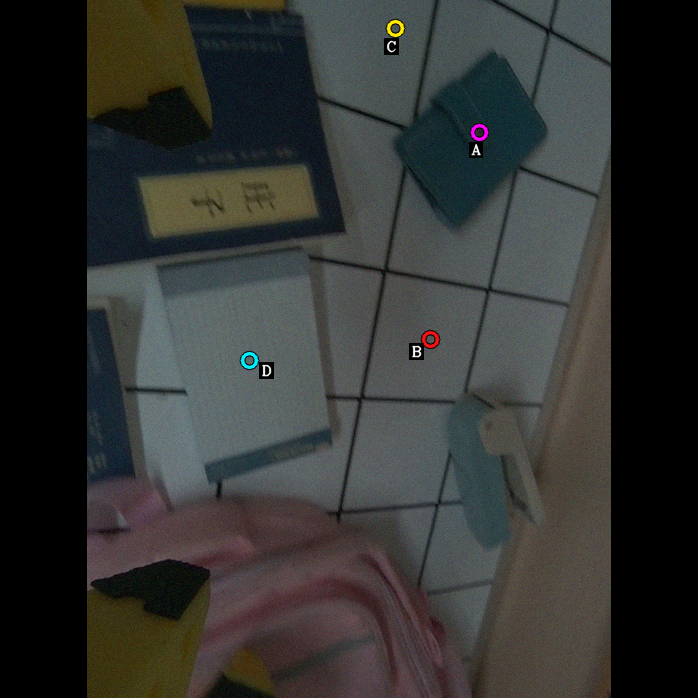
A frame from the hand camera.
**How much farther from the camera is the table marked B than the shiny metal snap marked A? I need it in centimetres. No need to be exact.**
Something like 5 centimetres.

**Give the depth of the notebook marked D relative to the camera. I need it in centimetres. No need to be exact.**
Its depth is about 29 centimetres.

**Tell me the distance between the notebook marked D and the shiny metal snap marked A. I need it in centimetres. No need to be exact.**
About 22 centimetres apart.

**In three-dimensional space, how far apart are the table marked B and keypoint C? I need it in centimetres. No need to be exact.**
~22 centimetres

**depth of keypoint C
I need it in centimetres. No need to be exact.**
It's roughly 28 centimetres from the lens.

